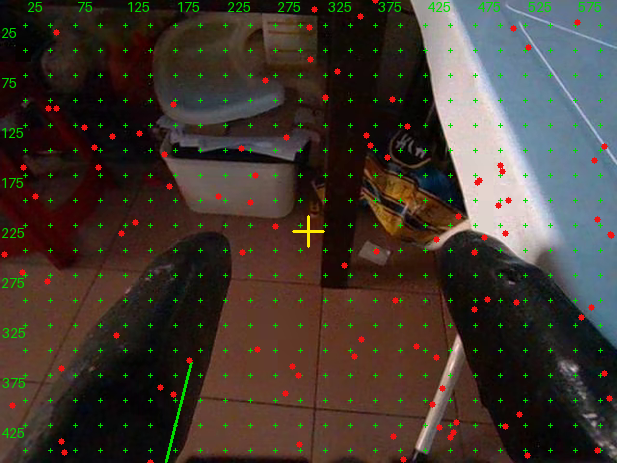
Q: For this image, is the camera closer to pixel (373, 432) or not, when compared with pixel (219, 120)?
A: Yes
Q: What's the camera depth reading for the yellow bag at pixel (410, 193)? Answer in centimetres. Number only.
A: 83.0
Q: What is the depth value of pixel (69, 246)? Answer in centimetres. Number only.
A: 92.9
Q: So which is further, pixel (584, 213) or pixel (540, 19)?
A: pixel (540, 19)
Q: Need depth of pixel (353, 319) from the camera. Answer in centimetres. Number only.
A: 87.0
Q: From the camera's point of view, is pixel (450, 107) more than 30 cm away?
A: No
